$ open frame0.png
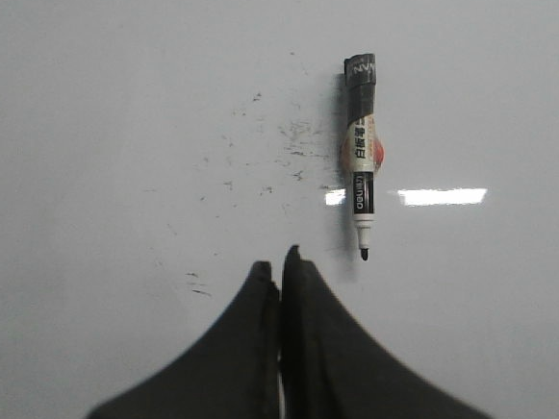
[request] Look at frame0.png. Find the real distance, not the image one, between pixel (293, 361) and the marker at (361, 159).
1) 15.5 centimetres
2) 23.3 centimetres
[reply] 2
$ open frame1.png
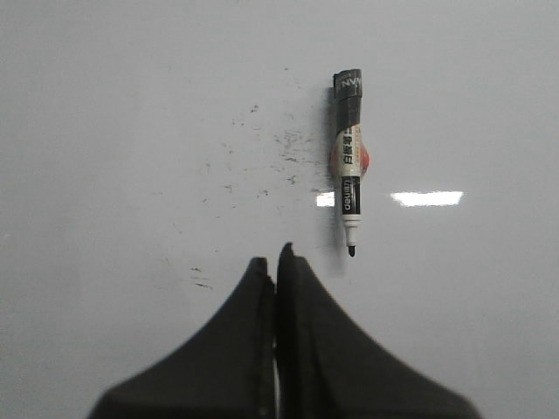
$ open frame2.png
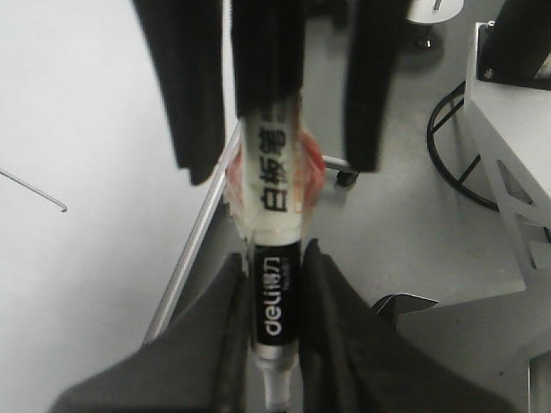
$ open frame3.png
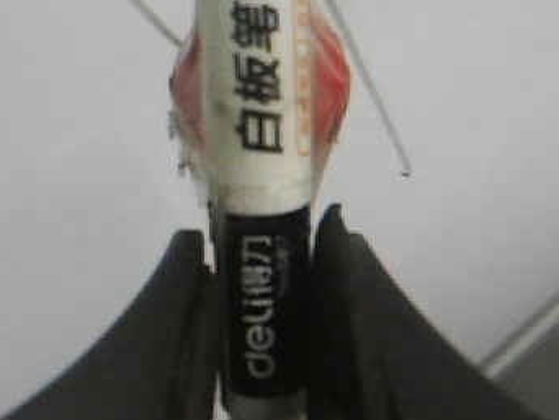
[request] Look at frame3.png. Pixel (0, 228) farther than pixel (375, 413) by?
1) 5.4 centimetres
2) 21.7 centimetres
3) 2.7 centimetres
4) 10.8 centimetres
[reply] 2
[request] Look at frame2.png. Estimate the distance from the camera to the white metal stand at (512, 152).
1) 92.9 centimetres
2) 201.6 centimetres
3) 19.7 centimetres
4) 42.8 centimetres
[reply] 4
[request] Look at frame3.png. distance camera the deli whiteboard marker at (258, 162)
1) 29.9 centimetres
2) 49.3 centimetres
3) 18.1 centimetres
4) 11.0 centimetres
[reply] 4
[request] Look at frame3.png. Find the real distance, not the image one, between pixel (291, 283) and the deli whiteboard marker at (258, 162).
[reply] 1.8 centimetres
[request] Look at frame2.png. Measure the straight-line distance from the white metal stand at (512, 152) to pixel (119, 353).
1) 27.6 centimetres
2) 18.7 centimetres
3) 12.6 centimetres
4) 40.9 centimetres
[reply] 4
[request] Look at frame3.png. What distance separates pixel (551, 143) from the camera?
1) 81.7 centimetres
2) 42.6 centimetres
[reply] 2
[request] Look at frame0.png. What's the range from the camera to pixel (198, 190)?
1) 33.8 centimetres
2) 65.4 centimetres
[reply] 1
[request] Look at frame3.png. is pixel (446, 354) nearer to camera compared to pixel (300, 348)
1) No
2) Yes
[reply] 2
